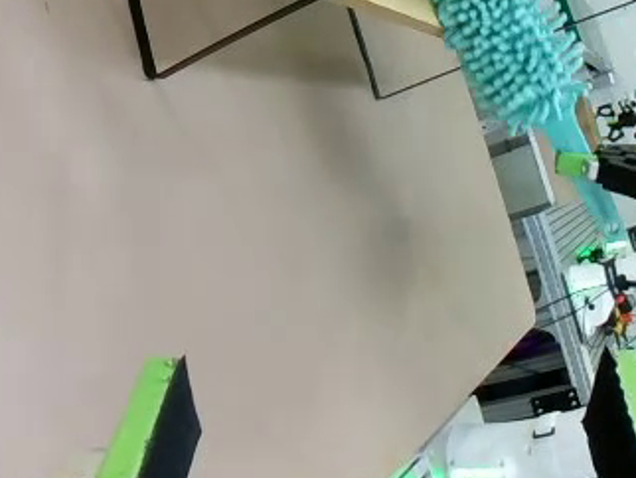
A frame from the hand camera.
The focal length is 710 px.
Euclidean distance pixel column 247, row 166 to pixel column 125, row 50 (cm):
15.5
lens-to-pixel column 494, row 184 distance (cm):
129.1
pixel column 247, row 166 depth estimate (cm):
62.0
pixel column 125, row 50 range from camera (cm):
51.9
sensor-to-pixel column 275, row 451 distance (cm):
54.2
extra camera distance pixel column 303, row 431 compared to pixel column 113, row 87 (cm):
8.1
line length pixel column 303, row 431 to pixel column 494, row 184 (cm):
83.1
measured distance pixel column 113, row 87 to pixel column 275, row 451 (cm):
30.1
